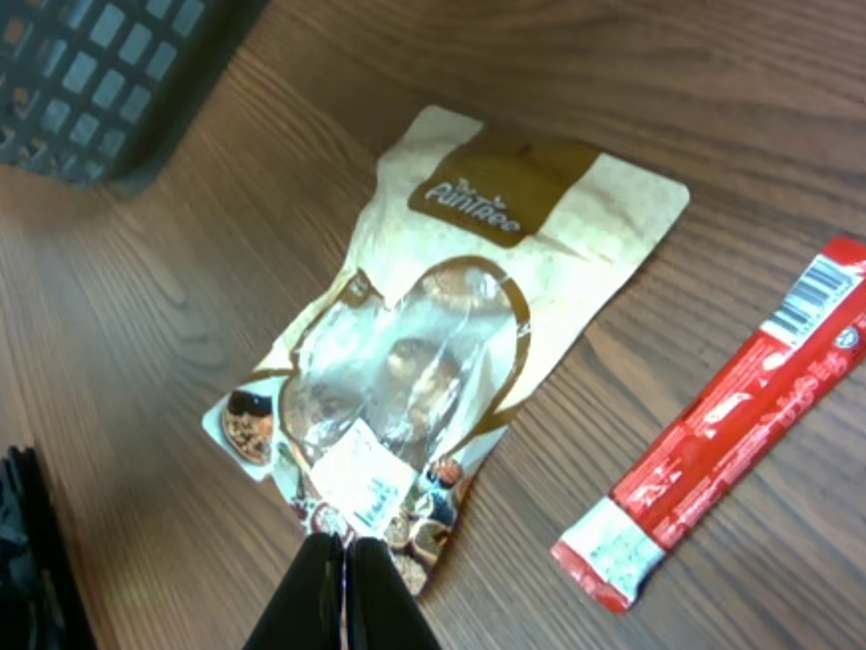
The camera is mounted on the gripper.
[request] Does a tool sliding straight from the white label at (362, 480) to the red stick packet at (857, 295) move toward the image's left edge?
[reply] no
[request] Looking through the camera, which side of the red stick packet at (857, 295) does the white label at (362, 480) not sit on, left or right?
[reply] right
